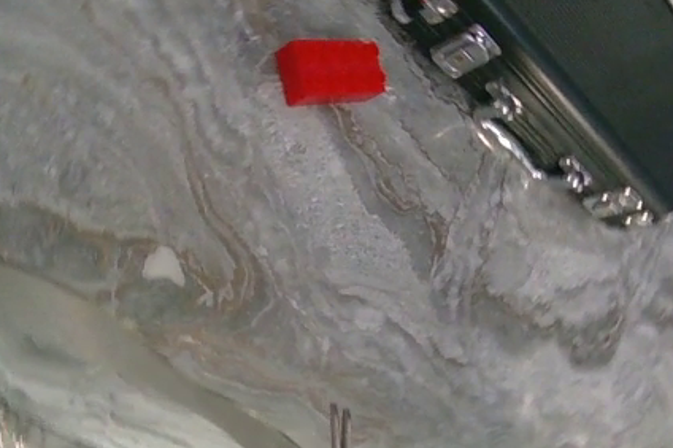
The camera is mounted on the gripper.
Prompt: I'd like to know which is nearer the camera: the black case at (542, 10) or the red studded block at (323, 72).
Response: The red studded block

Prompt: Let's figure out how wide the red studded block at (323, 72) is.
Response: 3.4 cm

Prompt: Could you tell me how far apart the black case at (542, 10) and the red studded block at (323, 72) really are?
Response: 16.8 cm

